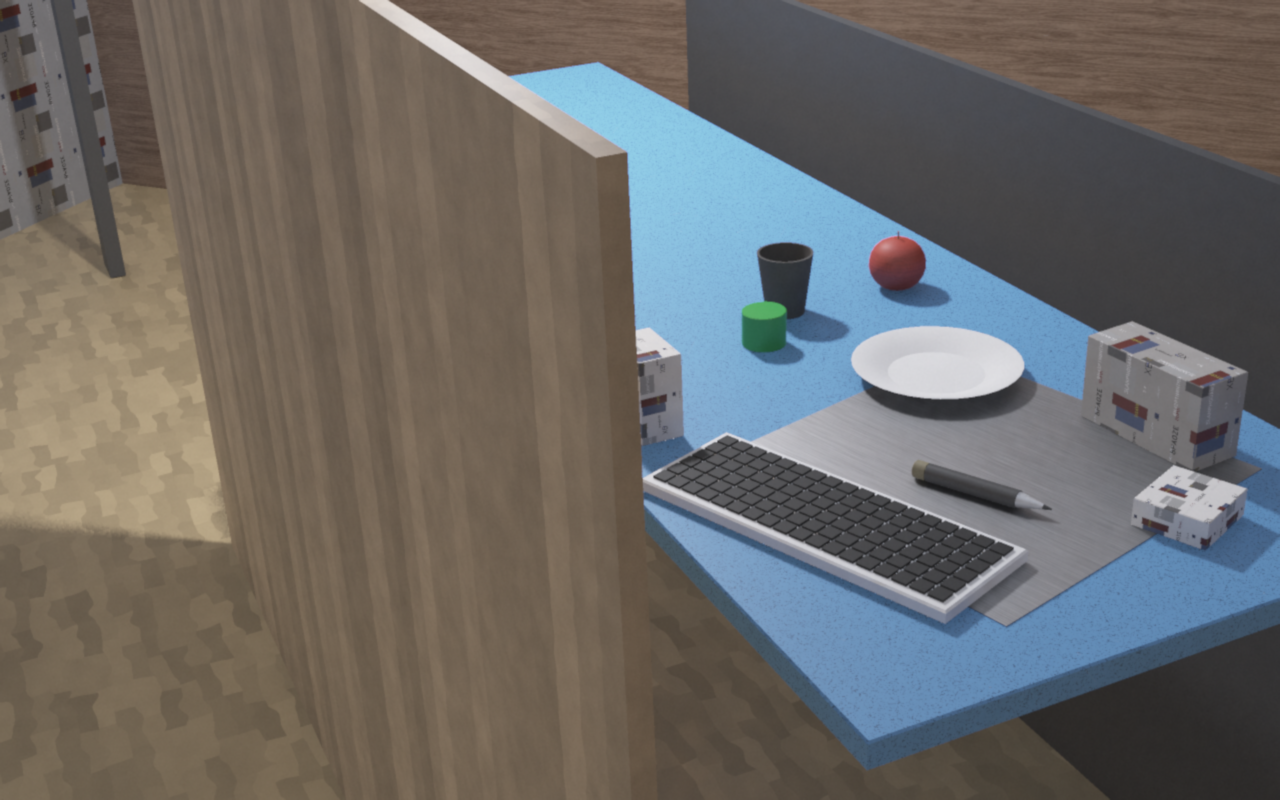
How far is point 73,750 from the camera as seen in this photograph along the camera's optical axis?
102.58 inches

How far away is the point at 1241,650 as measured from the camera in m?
2.053

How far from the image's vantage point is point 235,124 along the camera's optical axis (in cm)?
200.6

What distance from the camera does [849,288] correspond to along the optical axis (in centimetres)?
201.0

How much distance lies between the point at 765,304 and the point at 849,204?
0.483 meters

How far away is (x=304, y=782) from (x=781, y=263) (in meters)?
1.211

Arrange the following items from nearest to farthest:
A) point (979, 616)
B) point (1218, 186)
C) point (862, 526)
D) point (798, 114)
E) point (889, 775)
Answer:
point (979, 616) < point (862, 526) < point (1218, 186) < point (889, 775) < point (798, 114)

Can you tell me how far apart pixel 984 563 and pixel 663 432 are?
1.309 ft

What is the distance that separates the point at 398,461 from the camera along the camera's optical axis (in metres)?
1.567

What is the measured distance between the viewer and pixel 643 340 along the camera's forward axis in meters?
1.661

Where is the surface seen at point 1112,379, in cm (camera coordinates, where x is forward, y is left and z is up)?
(161.5, -48.2, 2.1)

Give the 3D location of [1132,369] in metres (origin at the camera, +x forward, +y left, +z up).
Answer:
(1.586, -0.493, 0.031)

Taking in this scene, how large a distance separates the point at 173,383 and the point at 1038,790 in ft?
7.723

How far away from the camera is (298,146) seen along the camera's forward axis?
5.489ft

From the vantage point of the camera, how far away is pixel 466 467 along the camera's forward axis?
52.31 inches

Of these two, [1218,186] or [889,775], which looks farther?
[889,775]

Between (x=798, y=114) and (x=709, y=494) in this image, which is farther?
(x=798, y=114)
